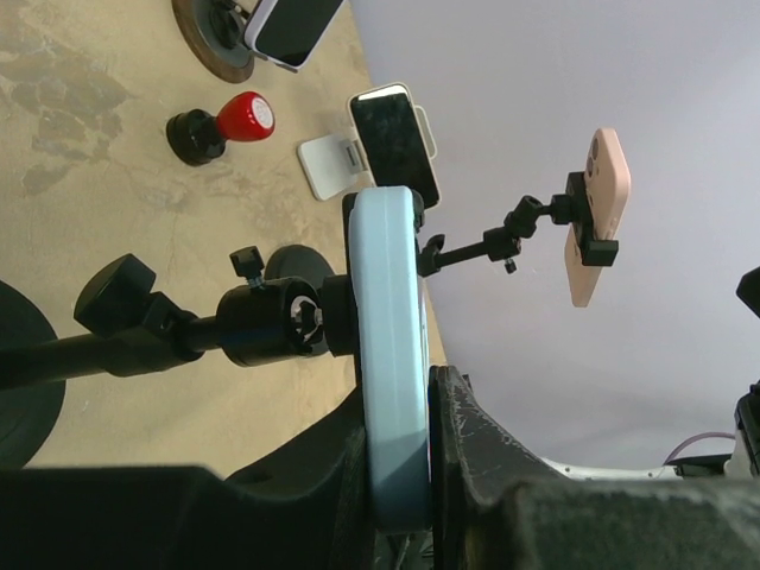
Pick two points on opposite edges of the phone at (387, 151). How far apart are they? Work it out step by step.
True size ≈ 7.4 cm
Opposite edges: (363, 159), (424, 141)
Size in the image = √((424 - 363)² + (159 - 141)²) = 64 px
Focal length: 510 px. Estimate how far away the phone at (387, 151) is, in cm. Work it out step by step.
Distance from the camera = focal length · true size / size in the image = 510 · 7.4 / 64 = 59.0 cm
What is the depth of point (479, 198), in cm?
84.6
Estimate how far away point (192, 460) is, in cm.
35.2
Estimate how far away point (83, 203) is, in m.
0.314
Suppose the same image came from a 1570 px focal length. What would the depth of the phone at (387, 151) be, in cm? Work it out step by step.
Distance from the camera = focal length · true size / size in the image = 1570 · 7.4 / 64 = 181.5 cm
